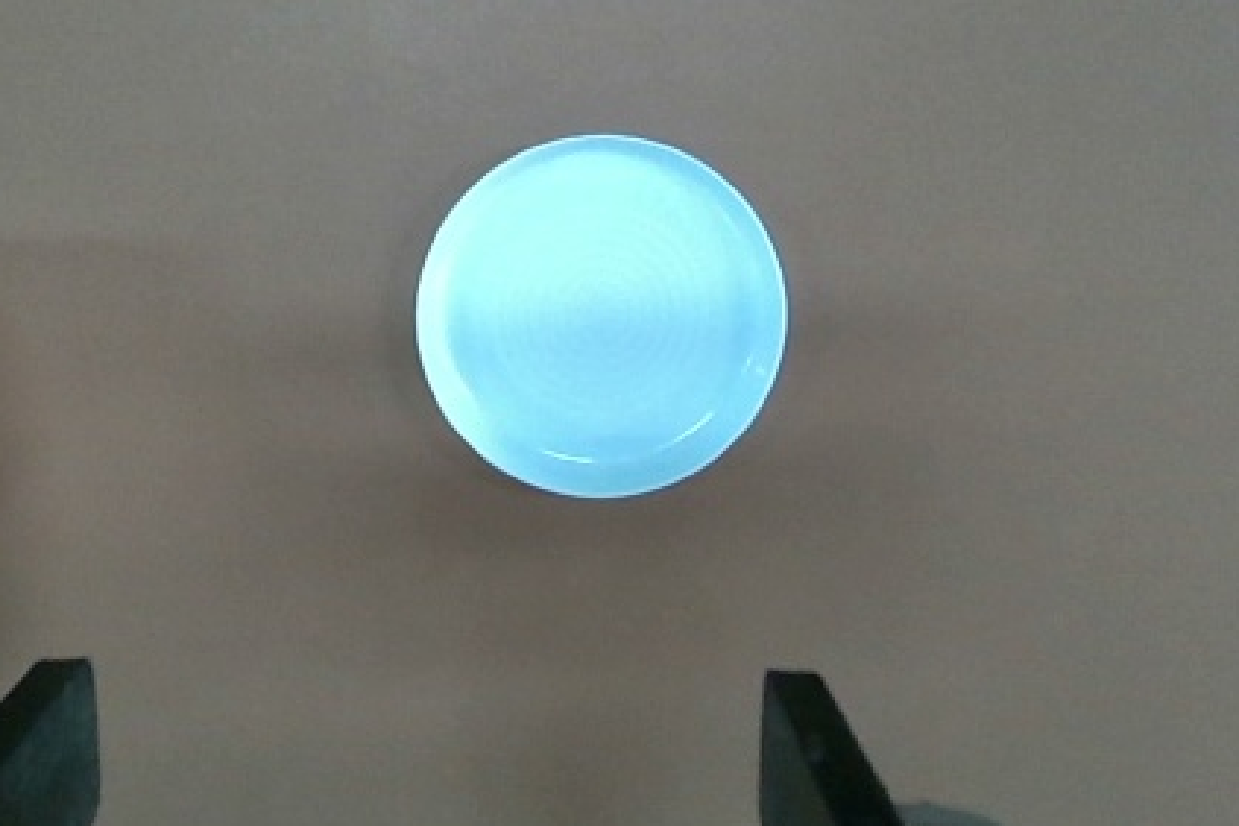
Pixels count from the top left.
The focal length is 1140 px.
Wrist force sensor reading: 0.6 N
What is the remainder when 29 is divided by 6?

The remainder is 5.

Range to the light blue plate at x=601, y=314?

57.9 centimetres.

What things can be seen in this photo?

A light blue plate, two dark gripper fingers and a brownish surface

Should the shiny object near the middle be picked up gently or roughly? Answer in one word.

Gently

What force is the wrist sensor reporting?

0.6 N

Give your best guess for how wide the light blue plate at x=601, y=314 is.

18.4 centimetres.

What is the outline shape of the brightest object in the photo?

Round, like a circle

